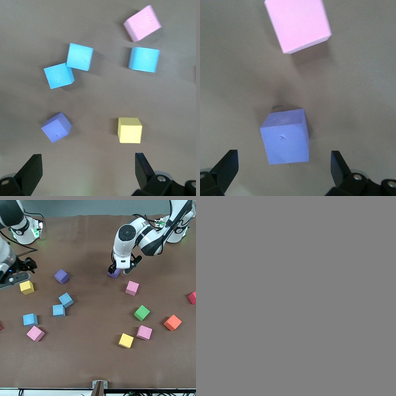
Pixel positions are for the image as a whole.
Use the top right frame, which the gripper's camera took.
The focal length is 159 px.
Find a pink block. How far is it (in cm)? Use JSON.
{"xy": [297, 24], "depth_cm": 17.9}
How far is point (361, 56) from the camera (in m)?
0.236
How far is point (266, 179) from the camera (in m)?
0.311
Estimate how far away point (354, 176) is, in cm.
10.5
